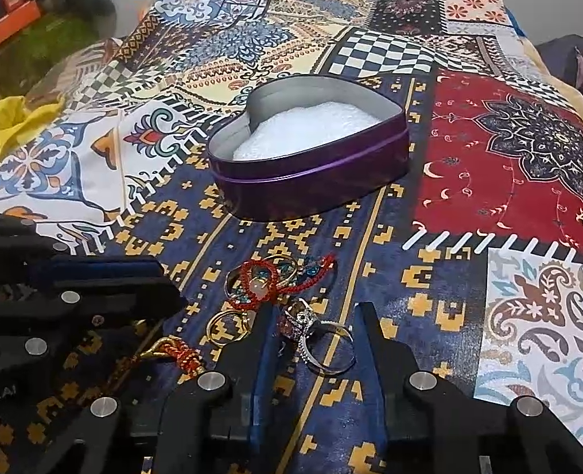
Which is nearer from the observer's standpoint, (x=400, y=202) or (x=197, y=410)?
(x=197, y=410)

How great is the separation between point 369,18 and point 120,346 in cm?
67.2

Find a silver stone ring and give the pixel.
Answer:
[325, 340]

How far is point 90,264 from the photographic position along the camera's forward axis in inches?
4.86

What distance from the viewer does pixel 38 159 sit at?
0.202 meters

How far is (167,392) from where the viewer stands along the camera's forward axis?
0.384 feet

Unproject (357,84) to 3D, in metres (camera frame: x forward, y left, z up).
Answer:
(0.191, -0.038, 0.089)

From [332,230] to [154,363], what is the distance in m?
0.096

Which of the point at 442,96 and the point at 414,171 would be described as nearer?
the point at 414,171

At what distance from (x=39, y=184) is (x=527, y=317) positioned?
284mm

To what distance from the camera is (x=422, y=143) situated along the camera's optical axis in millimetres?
195

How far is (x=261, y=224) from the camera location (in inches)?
6.84

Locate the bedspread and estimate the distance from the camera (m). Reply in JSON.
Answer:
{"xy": [522, 168], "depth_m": 0.161}

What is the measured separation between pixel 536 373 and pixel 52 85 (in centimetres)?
132.3

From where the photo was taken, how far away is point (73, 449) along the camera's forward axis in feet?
0.174

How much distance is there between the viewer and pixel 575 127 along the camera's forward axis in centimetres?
19.3

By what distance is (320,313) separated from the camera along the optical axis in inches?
5.24

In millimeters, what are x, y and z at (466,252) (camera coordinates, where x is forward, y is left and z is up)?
(132, -71, -7)

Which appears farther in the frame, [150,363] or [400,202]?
[400,202]
